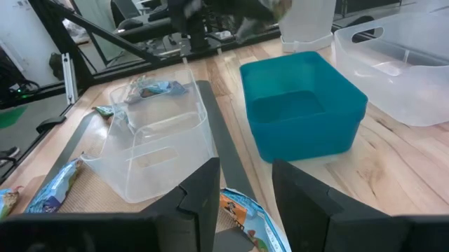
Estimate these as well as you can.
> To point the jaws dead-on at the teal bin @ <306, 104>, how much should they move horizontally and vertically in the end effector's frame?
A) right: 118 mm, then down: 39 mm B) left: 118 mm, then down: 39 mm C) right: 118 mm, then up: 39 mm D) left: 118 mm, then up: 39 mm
A
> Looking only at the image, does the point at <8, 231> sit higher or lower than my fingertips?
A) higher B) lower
B
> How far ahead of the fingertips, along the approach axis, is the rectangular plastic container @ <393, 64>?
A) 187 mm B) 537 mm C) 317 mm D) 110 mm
C
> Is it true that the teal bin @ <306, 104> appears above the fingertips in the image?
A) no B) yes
B
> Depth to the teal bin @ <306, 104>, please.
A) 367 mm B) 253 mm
A
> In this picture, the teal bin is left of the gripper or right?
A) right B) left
A
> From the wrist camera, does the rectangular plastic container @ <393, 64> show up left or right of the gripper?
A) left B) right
B
